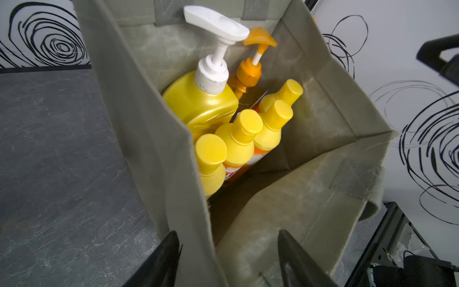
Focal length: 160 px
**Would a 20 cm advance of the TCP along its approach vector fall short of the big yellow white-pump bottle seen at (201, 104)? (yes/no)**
no

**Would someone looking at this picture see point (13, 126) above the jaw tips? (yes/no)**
yes

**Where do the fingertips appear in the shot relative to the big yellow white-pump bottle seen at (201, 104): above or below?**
below

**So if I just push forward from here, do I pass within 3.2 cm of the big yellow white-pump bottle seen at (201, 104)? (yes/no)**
no

